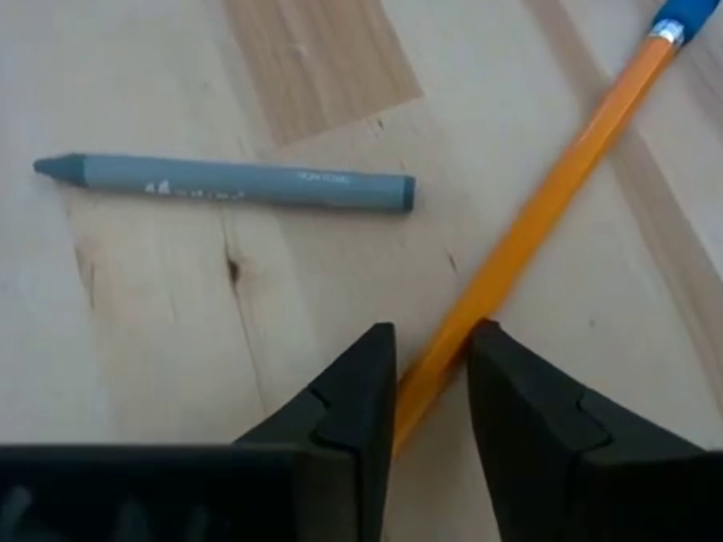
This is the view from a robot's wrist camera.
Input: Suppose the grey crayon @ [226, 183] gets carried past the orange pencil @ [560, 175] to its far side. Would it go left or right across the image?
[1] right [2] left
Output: [1]
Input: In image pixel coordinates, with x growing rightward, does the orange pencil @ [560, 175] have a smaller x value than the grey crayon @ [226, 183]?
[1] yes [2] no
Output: [2]
